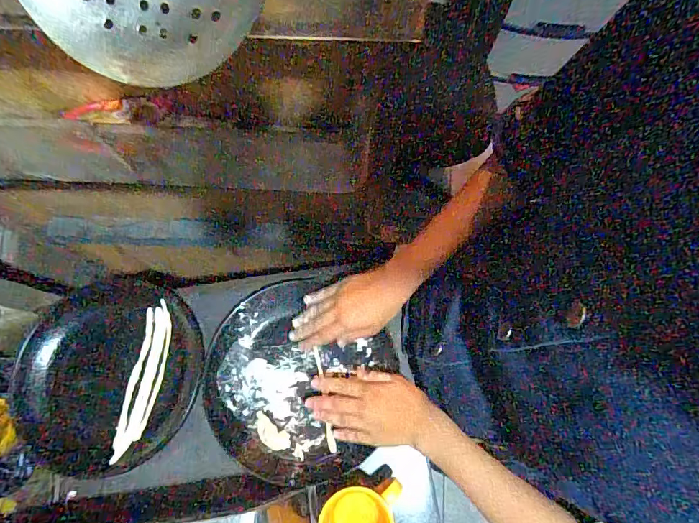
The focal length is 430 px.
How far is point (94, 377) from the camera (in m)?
0.564
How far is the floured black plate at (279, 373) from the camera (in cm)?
57.7
